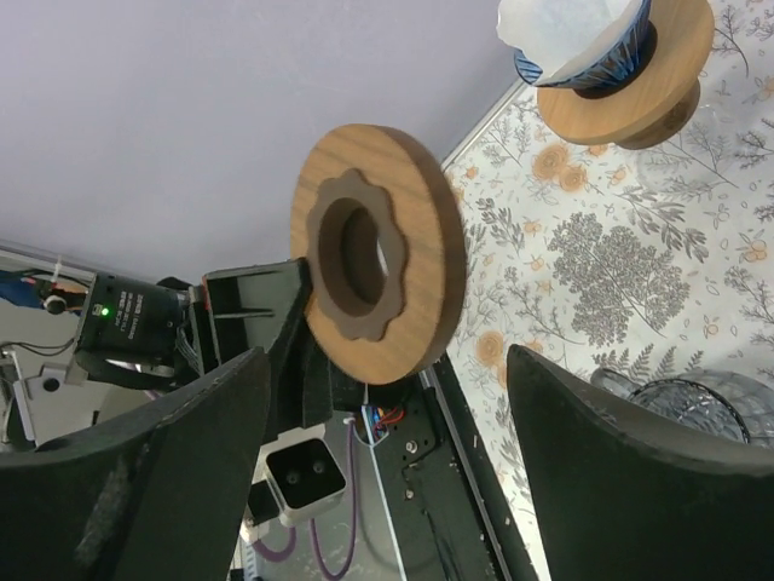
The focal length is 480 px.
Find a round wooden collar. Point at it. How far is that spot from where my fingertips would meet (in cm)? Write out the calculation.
Where the fingertips would meet: at (386, 357), depth ≈ 14.9 cm
Round wooden collar: at (371, 193), depth ≈ 16.6 cm
Forward = object depth − fingertip depth = 16.6 − 14.9 = 1.7 cm
Right of the fingertips ≈ -0.5 cm
Down from the fingertips ≈ -5.5 cm
Total distance = √(forward² + right² + down²) = √(1.7² + (-0.5)² + (-5.5)²) = 5.8 cm
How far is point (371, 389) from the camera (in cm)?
55.3
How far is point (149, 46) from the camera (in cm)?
52.5
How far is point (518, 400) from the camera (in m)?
0.135
